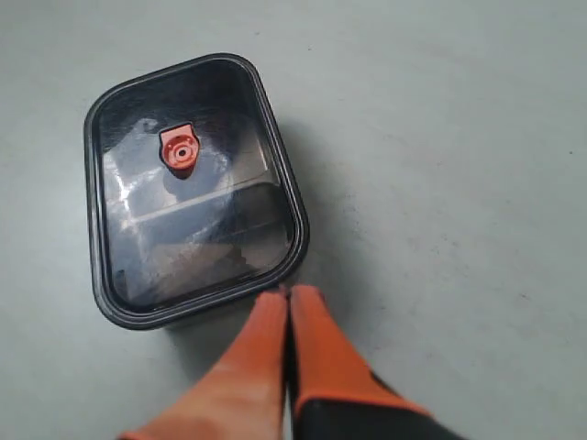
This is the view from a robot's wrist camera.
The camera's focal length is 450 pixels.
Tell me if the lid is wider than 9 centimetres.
yes
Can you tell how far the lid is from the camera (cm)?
about 32.4 centimetres
